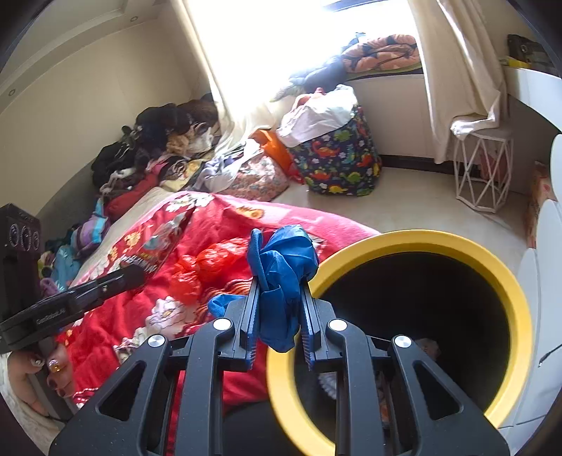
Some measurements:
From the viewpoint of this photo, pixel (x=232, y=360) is 6 cm away.
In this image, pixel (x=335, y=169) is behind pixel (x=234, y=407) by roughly 95 cm.
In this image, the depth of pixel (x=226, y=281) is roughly 31 cm.
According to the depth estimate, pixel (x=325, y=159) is 111 cm from the camera.
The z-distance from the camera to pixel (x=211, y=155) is 169 cm.
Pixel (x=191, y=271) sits 29 cm from the camera.
